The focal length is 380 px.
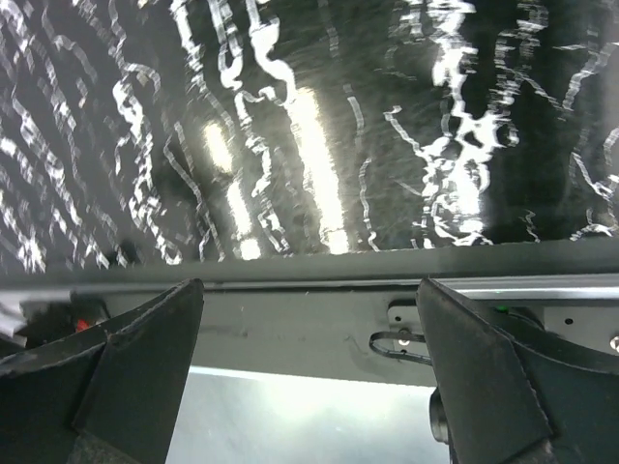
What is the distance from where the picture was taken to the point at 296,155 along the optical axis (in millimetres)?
340

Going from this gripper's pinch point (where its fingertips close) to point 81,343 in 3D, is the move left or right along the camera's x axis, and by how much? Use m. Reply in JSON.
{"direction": "left", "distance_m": 0.049}

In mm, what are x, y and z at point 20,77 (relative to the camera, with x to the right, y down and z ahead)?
(-324, -175, 415)

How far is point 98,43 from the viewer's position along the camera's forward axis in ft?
1.185

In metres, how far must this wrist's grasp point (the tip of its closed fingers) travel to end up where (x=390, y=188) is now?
0.196

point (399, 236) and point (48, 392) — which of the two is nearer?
point (48, 392)

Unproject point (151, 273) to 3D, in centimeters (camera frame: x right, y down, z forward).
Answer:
(-20.6, 4.7, 48.0)

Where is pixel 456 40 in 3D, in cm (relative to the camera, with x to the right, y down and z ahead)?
(9.9, -13.6, 26.0)

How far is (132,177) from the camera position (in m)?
0.421

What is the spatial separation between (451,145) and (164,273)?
362 millimetres

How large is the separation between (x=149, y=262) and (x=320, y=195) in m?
0.255

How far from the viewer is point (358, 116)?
1.005 feet

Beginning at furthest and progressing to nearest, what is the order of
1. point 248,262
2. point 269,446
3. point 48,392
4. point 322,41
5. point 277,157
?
1. point 269,446
2. point 248,262
3. point 277,157
4. point 322,41
5. point 48,392

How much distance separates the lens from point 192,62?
1.102ft

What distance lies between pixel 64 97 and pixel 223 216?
21.8 cm

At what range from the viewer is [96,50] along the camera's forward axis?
366mm

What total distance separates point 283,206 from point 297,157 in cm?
5.2

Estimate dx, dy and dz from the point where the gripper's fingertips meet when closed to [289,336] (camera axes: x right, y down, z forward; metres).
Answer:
(-0.026, 0.097, 0.288)

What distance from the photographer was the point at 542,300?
0.318 meters

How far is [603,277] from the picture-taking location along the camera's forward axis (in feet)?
0.967

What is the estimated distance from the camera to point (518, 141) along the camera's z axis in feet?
0.897

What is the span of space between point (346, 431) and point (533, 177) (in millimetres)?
372

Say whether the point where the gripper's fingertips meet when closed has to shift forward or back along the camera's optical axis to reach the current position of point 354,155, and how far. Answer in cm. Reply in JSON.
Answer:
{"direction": "forward", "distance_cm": 17.2}

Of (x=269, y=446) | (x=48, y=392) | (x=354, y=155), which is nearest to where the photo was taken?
(x=48, y=392)

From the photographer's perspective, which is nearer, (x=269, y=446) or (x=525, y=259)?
(x=525, y=259)

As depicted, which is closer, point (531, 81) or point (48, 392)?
point (48, 392)

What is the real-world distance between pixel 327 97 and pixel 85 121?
0.279m
